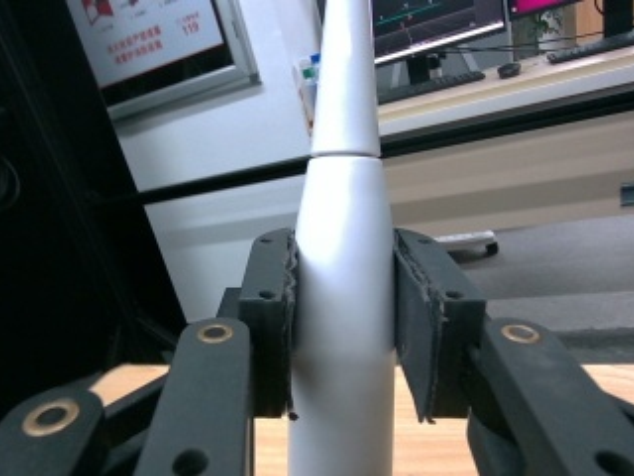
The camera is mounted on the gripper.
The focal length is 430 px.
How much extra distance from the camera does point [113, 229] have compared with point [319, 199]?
Point [113, 229] sits 1.28 meters further back.

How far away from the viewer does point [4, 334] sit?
The depth is 1.18 meters.

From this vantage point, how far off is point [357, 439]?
I'd say 0.09 meters.

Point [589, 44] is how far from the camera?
Somewhere near 1.28 meters.

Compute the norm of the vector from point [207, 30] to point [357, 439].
~1.36 meters

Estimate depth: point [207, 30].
That's 1.24 meters.

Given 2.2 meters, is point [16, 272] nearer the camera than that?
Yes.

